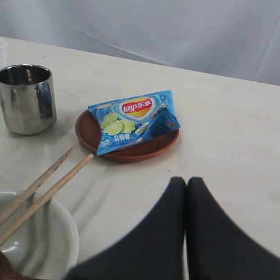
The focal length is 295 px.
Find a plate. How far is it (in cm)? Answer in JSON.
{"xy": [138, 151], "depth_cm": 40.8}
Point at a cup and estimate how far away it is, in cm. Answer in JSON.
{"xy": [24, 98], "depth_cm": 37.9}
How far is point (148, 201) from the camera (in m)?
0.34
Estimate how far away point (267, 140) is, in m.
0.48
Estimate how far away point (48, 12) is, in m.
0.94
